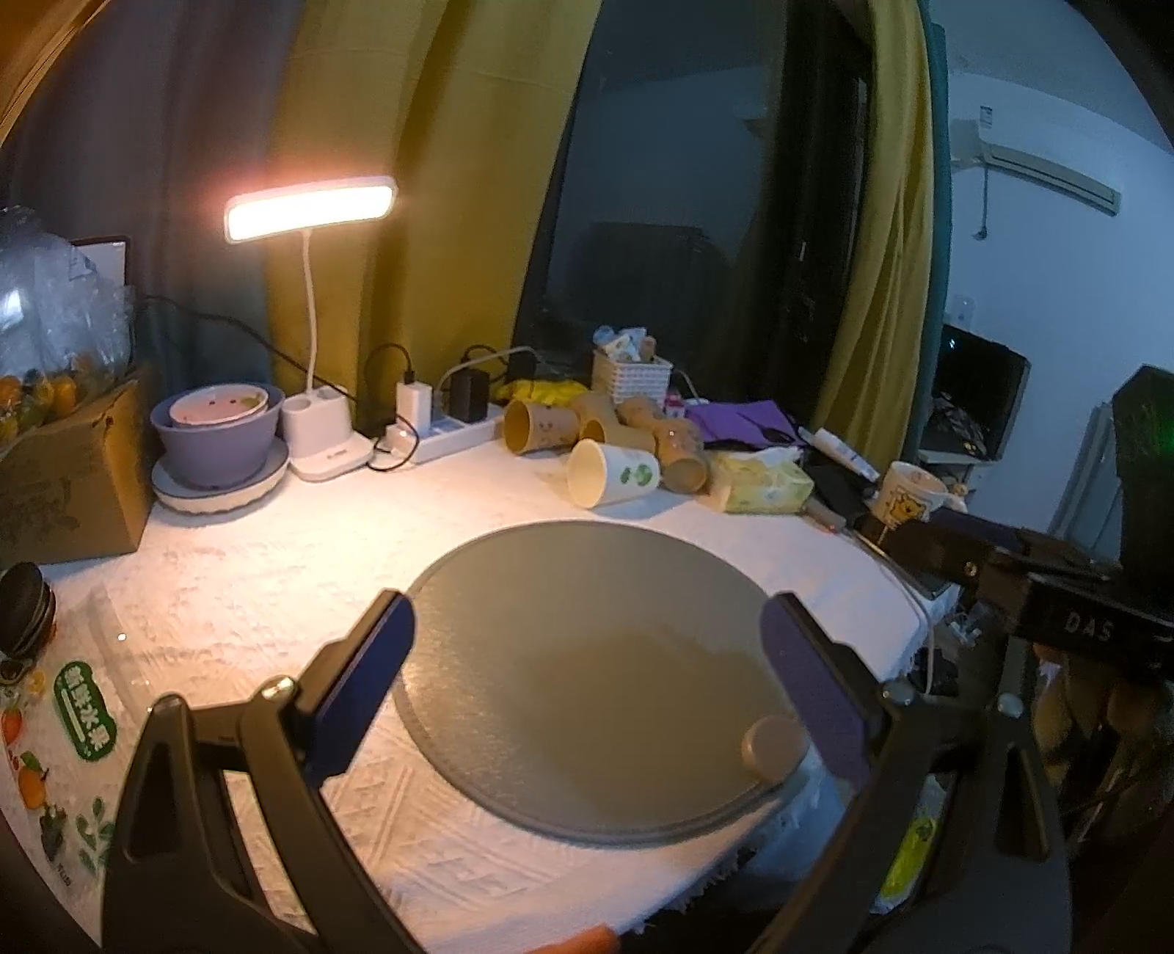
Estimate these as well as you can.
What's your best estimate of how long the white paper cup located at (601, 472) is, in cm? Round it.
10 cm
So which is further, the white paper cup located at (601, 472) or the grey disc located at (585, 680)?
the white paper cup
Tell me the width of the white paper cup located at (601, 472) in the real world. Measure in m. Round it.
0.06 m
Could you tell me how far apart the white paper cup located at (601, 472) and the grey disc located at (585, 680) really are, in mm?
241 mm
